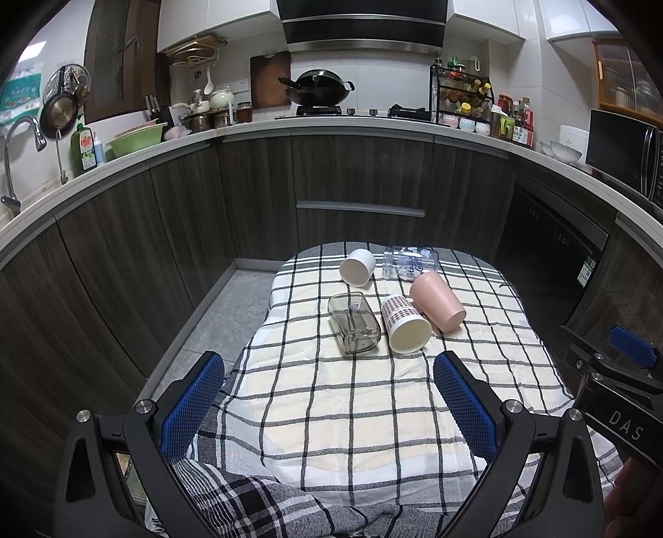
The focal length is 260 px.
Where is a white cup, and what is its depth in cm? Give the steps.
Position in the image: (355, 270)
Edge pixels: (345, 281), (372, 254)
Apparent size = √((372 − 345)² + (281 − 254)²) = 38 px
True size ≈ 8.4 cm
Depth = focal length × true size / apparent size = 260 × 8.4 / 38 = 57.5 cm
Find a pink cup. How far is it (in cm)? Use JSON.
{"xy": [431, 294], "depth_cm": 44.6}
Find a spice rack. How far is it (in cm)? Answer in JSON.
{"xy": [447, 82], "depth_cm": 94.7}
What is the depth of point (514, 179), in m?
0.84
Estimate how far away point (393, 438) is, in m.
0.28
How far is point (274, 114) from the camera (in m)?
1.36
